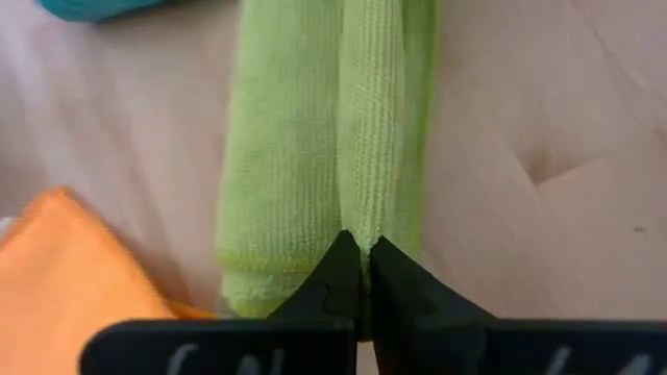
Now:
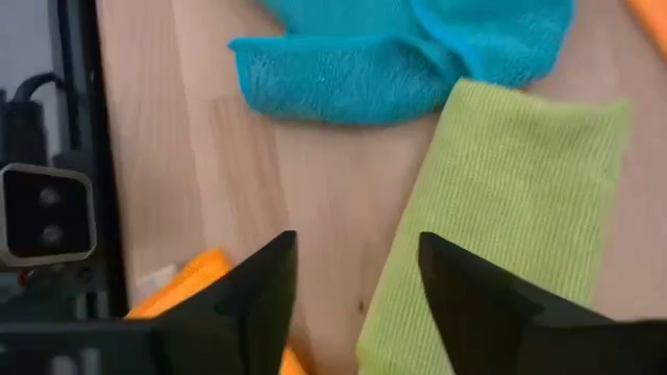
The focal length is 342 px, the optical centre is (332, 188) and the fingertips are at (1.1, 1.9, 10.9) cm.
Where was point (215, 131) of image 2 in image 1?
[38, 62]
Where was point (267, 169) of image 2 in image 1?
[98, 84]
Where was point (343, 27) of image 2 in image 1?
out of view
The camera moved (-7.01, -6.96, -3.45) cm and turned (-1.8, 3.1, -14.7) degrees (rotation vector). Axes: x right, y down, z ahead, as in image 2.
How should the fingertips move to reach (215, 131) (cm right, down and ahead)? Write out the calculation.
Match in image 1: (38, 62)
Lens distortion: small
Without the rotation = (38, 62) rotated by (1.8, -3.1, 14.7) degrees = (46, -35)
Disparity in x = 46 - 215 = -169 px
Pixels from centre = 46 - 332 = -286 px
Depth = (focal length · move right - pixels from centre · move ahead) / disparity = (342 · (-7.01) - (-286) · (-3.45)) / (-169) = (-2397.42 - 986.7) / (-169) = -3384.12 / (-169) = 20.0 cm
Right of the camera = (x - centre x) · depth / focal length = (215 - 332) · 20.0 / 342 = -6.8 cm
Down from the camera = (y - centre y) · depth / focal length = (131 - 188) · 20.0 / 342 = -3.3 cm
Offset = (right, down, depth) - fingertips = (-6.8, -3.3, 20.0) - (1.1, 1.9, 10.9) = (-7.9, -5.2, 9.1) cm
Between the fingers? no
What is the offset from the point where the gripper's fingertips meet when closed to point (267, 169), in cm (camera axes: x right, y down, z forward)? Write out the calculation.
Match in image 1: (98, 84)
Lens distortion: small
Without the rotation = (98, 84) rotated by (1.8, -3.1, 14.7) degrees = (104, 7)
Disparity in x = 104 - 267 = -163 px
Pixels from centre = 104 - 332 = -228 px
Depth = (focal length · move right - pixels from centre · move ahead) / disparity = (342 · (-7.01) - (-228) · (-3.45)) / (-163) = (-2397.42 - 786.6) / (-163) = -3184.02 / (-163) = 19.5 cm
Right of the camera = (x - centre x) · depth / focal length = (267 - 332) · 19.5 / 342 = -3.7 cm
Down from the camera = (y - centre y) · depth / focal length = (169 - 188) · 19.5 / 342 = -1.1 cm
Offset = (right, down, depth) - fingertips = (-3.7, -1.1, 19.5) - (1.1, 1.9, 10.9) = (-4.8, -3.0, 8.6) cm
Between the fingers? no
